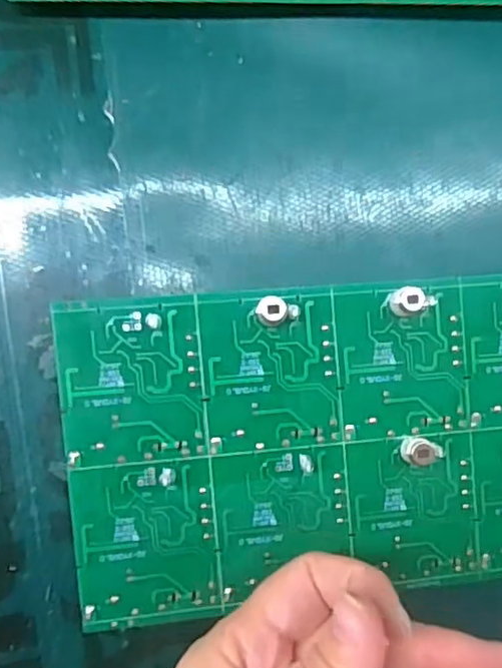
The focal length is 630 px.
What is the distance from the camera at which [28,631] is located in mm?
214

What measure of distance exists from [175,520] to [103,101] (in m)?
0.141

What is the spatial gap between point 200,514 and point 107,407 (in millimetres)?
47

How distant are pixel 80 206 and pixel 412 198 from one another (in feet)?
0.375

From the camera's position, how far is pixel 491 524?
21.4 cm

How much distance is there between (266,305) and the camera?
8.05 inches

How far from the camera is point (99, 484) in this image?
210 mm

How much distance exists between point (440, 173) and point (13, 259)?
150 millimetres

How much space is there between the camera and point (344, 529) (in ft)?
0.695

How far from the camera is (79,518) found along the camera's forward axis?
209mm

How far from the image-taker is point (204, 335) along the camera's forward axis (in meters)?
0.214

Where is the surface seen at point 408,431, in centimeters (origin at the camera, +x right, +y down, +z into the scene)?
(5.5, 3.5, 21.5)

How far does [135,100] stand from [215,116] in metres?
0.027

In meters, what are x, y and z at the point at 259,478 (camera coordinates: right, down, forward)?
(0.003, 0.049, 0.212)

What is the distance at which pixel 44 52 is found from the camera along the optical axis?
226 mm

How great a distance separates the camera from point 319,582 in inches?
7.24

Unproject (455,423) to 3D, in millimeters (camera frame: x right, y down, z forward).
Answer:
(73, 32, 216)
